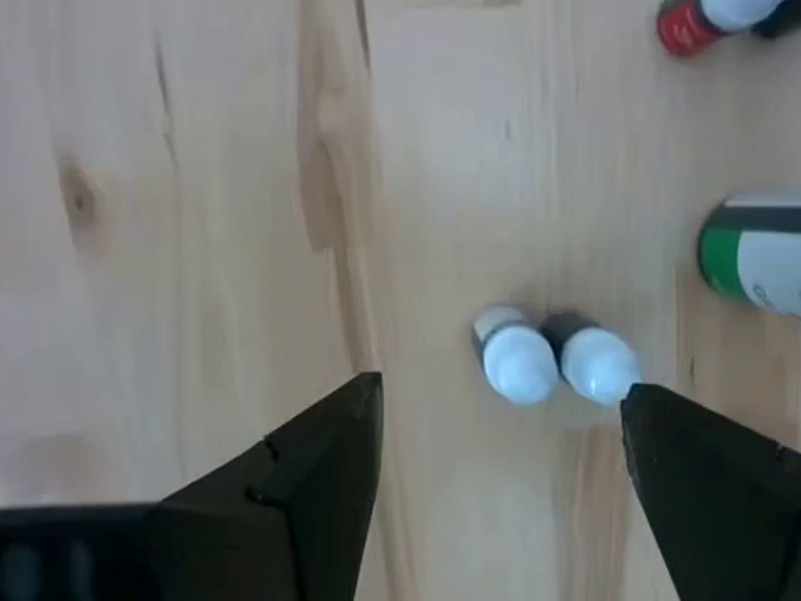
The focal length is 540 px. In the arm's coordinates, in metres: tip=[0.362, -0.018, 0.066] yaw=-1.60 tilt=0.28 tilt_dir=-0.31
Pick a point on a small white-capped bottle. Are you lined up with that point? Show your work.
Small white-capped bottle: at (516, 356)
Going straight down, the gripper lands at: (492, 372)
Error right in the image ≈ 0.007 m
Error up in the image ≈ 0.004 m
Image right, in the arm's axes = (cos(yaw), sin(yaw)) = (cos(-1.60), sin(-1.60)) = (-0.029, -1.000)
Image up, in the arm's axes = (-sin(yaw), cos(yaw)) = (1.000, -0.029)
Move = error right × image right + error up × image up = 0.007 × (-0.029, -1.000) + 0.004 × (1.000, -0.029) = (0.004, -0.007) m
New position = tip + move = (0.362, -0.018) + (0.004, -0.007) = (0.366, -0.025) m
Distance to move = √(0.004² + (-0.007)²) = 0.008 m
Lined up (within 0.02 m)? 0.008 < 0.02, so yes
